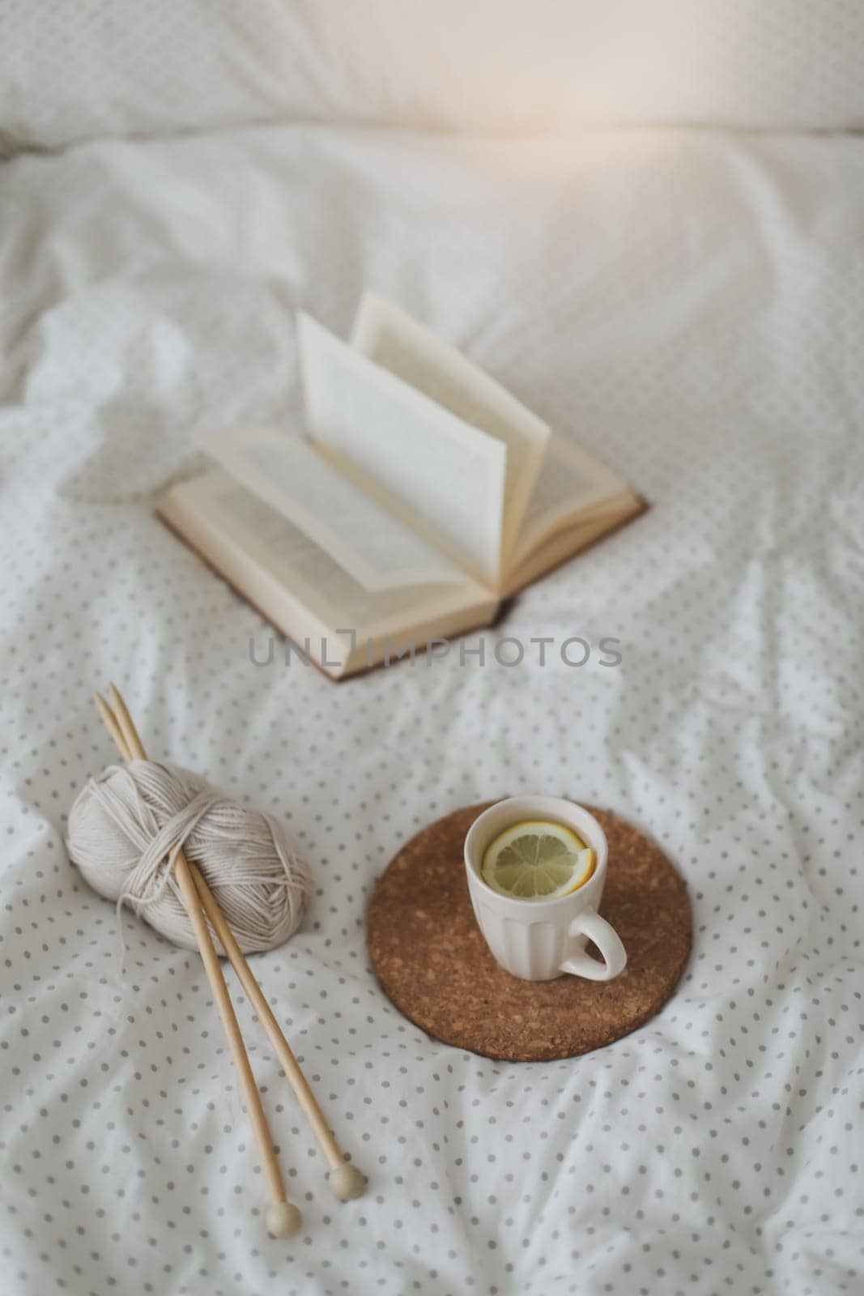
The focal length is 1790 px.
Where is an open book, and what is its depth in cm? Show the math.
Position in the image: (393, 496)
Opposite edges: (175, 528), (615, 473)
Size in the image = sqrt((615 - 175)^2 + (528 - 473)^2) = 443 px
Actual size: about 30.7 cm
Distance from the camera = focal length * actual size / size in the image = 1790 * 30.7 / 443 = 124.0 cm
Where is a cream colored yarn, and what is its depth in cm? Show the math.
Position in the image: (207, 836)
Opposite edges: (75, 803), (304, 906)
Size in the image = sqrt((304 - 75)^2 + (906 - 803)^2) = 251 px
Actual size: about 14.0 cm
Distance from the camera = focal length * actual size / size in the image = 1790 * 14.0 / 251 = 99.8 cm
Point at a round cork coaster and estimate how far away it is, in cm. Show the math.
Position in the image: (498, 999)
Opposite edges: (371, 945), (687, 952)
Size in the image = sqrt((687 - 371)^2 + (952 - 945)^2) = 316 px
Actual size: about 17.7 cm
Distance from the camera = focal length * actual size / size in the image = 1790 * 17.7 / 316 = 100.3 cm
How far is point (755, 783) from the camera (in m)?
1.102
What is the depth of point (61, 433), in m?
1.303
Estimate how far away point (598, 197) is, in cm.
144.3
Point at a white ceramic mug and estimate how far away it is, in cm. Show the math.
Position in the image: (544, 919)
Opposite edges: (504, 801), (572, 975)
Size in the image = sqrt((572 - 504)^2 + (975 - 801)^2) = 187 px
Actual size: about 10.0 cm
Distance from the camera = focal length * actual size / size in the image = 1790 * 10.0 / 187 = 95.7 cm
